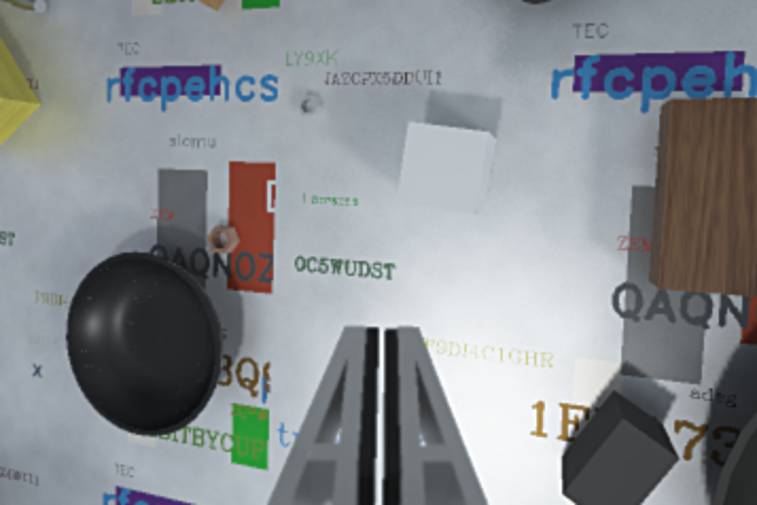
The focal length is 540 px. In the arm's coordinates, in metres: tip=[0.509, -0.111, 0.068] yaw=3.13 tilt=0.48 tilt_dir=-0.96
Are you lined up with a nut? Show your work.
Nut: pixel (317, 107)
Where the gripper would land: (479, 254)
Gap right in the image ≈ -0.077 m
Gap up in the image ≈ 0.066 m
Image right, in the arm's axes = (cos(yaw), sin(yaw)) = (cos(3.13), sin(3.13)) = (-1.000, 0.012)
Image up, in the arm's axes = (-sin(yaw), cos(yaw)) = (-0.012, -1.000)
Move = gap right × image right + gap up × image up = -0.077 × (-1.000, 0.012) + 0.066 × (-0.012, -1.000) = (0.076, -0.067) m
Target = tip + move = (0.509, -0.111) + (0.076, -0.067) = (0.585, -0.178) m
Distance to move = √(0.076² + (-0.067)²) = 0.101 m
Lined up (within 0.02 m)? 0.101 ≥ 0.02, so no
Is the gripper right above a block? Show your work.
Block: pixel (615, 461)
Where the gripper would land: (479, 254)
Gap right in the image ≈ 0.055 m
Gap up in the image ≈ -0.070 m
Image right, in the arm's axes = (cos(yaw), sin(yaw)) = (cos(3.13), sin(3.13)) = (-1.000, 0.012)
Image up, in the arm's axes = (-sin(yaw), cos(yaw)) = (-0.012, -1.000)
Move = gap right × image right + gap up × image up = 0.055 × (-1.000, 0.012) + (-0.070) × (-0.012, -1.000) = (-0.054, 0.071) m
Target = tip + move = (0.509, -0.111) + (-0.054, 0.071) = (0.455, -0.040) m
Distance to move = √((-0.054)² + 0.071²) = 0.089 m
Lined up (within 0.02 m)? 0.089 ≥ 0.02, so no
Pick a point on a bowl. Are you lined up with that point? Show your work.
Bowl: pixel (145, 344)
Where the gripper would land: (479, 254)
Gap right in the image ≈ -0.175 m
Gap up in the image ≈ -0.057 m
Image right, in the arm's axes = (cos(yaw), sin(yaw)) = (cos(3.13), sin(3.13)) = (-1.000, 0.012)
Image up, in the arm's axes = (-sin(yaw), cos(yaw)) = (-0.012, -1.000)
Move = gap right × image right + gap up × image up = -0.175 × (-1.000, 0.012) + (-0.057) × (-0.012, -1.000) = (0.176, 0.055) m
Target = tip + move = (0.509, -0.111) + (0.176, 0.055) = (0.685, -0.056) m
Distance to move = √(0.176² + 0.055²) = 0.184 m
Lined up (within 0.02 m)? 0.184 ≥ 0.02, so no
